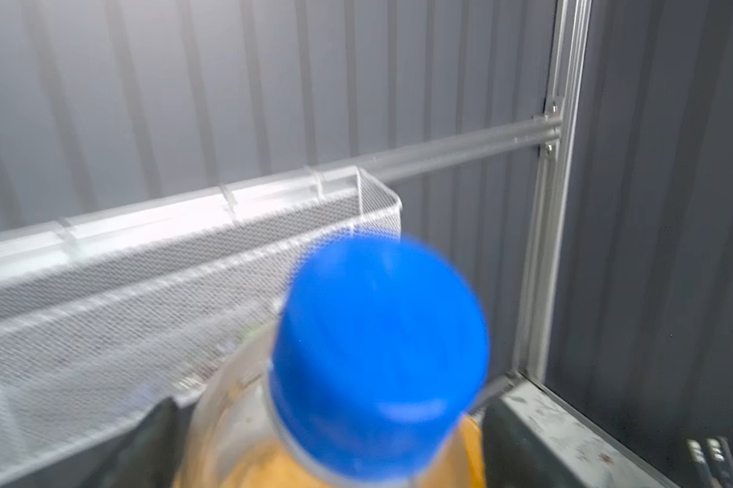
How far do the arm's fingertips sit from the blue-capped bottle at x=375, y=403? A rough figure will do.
2 inches

